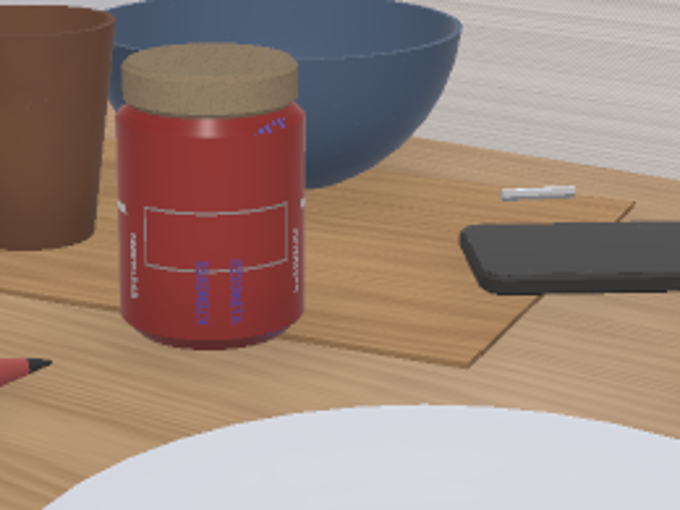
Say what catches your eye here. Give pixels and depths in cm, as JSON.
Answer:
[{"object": "jar", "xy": [210, 194], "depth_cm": 60.9}]

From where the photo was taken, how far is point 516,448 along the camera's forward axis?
0.522 metres

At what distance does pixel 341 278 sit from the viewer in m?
0.709

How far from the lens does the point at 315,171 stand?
806 mm

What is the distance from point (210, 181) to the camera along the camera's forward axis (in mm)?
607

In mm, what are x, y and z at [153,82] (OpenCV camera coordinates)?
(-63, -58, 605)

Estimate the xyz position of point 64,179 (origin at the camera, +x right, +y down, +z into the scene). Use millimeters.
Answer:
(-112, -31, 733)

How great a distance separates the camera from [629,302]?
0.692 meters

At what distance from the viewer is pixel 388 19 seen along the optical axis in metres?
0.906

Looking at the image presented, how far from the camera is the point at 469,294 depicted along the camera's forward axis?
692 mm

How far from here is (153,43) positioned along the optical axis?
899 mm
